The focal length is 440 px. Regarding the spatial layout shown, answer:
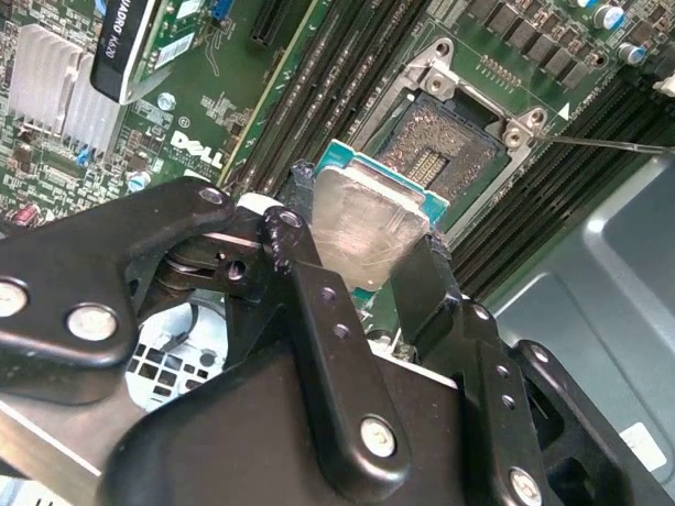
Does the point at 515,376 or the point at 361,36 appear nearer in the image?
the point at 515,376

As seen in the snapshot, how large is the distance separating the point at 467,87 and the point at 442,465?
0.163 meters

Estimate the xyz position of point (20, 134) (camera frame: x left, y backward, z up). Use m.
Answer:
(0.150, -0.202, 0.056)

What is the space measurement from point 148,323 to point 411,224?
22.5 centimetres

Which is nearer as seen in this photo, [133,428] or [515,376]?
[133,428]

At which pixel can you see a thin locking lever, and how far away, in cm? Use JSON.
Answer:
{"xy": [621, 145], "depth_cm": 16.0}

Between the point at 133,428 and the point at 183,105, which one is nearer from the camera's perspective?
the point at 133,428

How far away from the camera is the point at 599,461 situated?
0.294 ft

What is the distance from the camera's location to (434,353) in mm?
113

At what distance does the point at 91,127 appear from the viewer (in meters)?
0.192

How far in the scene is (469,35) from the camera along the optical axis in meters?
0.181

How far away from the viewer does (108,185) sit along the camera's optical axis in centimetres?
22.1

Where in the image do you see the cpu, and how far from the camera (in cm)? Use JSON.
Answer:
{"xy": [368, 221], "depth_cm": 14.5}

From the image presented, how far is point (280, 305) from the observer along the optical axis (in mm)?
88

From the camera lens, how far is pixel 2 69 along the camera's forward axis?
188mm

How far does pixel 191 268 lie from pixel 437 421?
62 mm

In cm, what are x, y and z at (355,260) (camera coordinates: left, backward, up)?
(-0.6, -15.5, -0.2)

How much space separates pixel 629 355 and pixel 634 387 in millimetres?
14

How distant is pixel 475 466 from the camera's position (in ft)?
0.232
